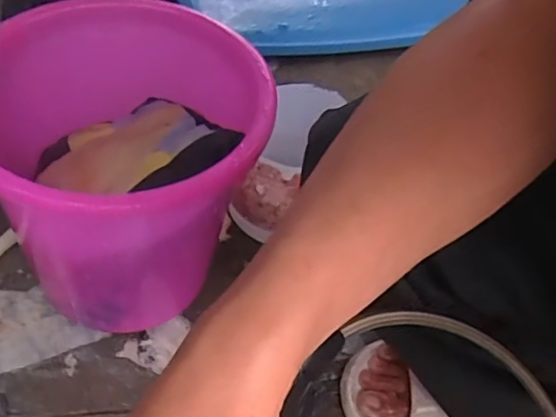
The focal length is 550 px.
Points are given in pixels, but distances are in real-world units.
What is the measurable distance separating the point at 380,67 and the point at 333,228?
88.9 centimetres

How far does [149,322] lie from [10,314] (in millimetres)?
175

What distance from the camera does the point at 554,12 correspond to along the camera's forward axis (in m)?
0.263

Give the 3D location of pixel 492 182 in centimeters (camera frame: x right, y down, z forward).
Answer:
(8.4, -0.9, 24.7)

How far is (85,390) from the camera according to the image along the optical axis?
0.568 m

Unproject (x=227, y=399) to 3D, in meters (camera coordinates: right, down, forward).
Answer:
(-0.016, 0.061, 0.170)

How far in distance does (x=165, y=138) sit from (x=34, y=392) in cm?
31.7

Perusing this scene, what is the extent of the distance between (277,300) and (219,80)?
1.477 feet

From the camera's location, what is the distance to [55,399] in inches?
21.86

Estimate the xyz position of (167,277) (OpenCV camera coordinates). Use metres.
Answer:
(-0.117, 0.073, 0.557)

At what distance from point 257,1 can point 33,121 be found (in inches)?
21.11

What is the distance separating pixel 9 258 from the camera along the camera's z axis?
0.647 meters

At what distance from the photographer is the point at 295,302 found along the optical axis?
0.193 meters

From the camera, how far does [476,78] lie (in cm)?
24.7

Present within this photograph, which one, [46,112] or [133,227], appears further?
[46,112]

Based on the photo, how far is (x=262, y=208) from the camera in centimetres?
68.3

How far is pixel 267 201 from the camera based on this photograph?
670 mm

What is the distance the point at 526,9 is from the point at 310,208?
0.417 ft

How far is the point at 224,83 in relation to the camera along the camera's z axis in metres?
0.602
